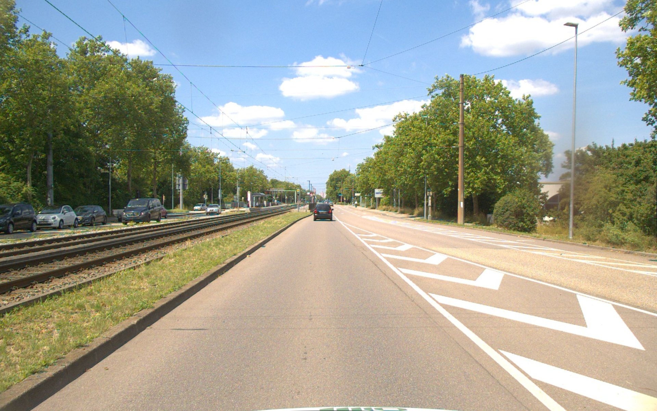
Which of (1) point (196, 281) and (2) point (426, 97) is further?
(2) point (426, 97)

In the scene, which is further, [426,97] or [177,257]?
[426,97]

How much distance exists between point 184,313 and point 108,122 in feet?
181

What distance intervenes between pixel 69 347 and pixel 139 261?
895cm

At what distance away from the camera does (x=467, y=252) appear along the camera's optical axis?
752 inches

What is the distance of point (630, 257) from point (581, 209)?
7.16 m

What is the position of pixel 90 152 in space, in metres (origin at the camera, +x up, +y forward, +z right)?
(4.19, 48.93, -21.58)

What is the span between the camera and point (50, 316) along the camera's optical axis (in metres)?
6.86

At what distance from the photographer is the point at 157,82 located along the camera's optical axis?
220ft

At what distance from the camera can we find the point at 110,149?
181 feet

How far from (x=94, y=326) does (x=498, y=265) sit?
36.7 feet

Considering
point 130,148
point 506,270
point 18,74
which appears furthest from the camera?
point 130,148

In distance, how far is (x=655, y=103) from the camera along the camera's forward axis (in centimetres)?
1642

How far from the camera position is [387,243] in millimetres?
22515

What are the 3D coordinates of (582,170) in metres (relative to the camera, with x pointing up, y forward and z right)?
(2.44, 43.97, 19.79)

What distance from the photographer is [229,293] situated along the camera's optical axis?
959cm

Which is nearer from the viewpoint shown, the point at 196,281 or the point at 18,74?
the point at 196,281

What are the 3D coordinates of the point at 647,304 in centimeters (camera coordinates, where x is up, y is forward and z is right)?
(-162, 917, 520)

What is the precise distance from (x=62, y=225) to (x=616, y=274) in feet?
108

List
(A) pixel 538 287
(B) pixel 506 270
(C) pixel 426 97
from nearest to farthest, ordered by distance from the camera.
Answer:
(A) pixel 538 287, (B) pixel 506 270, (C) pixel 426 97

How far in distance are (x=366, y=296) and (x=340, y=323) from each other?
2.25 metres

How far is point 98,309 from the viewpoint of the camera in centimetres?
735

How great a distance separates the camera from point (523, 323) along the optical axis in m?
7.42
